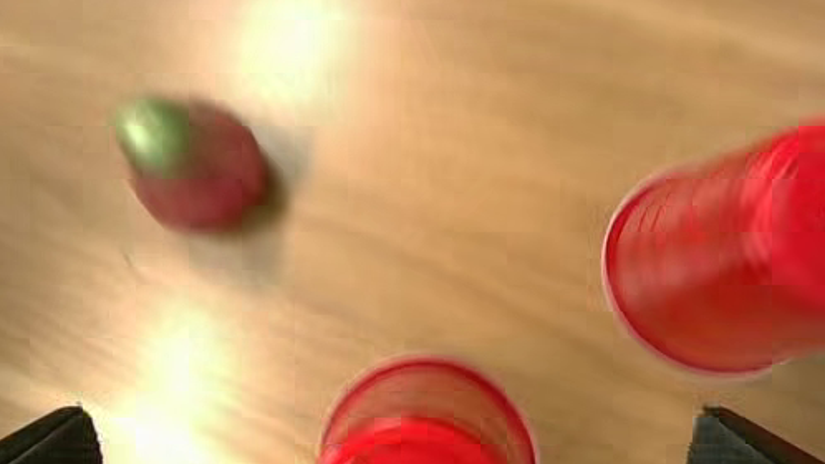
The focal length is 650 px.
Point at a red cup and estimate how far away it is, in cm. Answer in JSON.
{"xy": [752, 259], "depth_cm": 19.3}
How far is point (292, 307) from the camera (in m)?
0.307
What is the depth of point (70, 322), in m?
0.316
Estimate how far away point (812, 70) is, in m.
0.309
